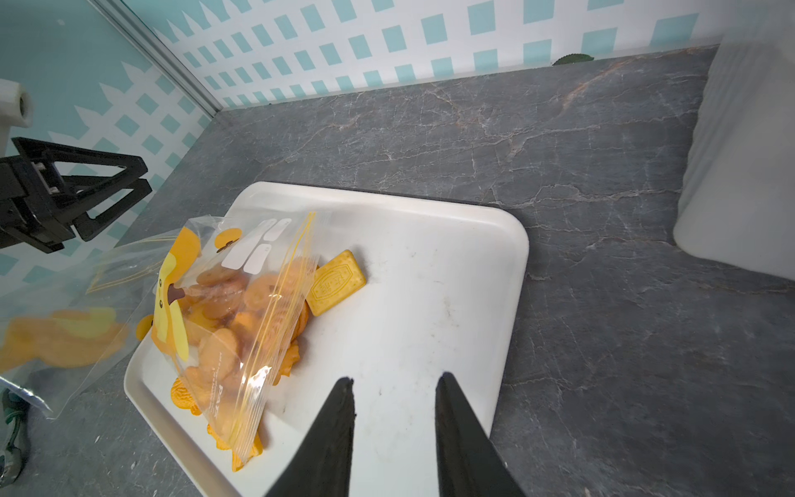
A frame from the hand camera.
Relative to my fingers, the tray at x=430, y=266 is on my right.
The distance between the lens and the tray at x=430, y=266 is 24 cm.
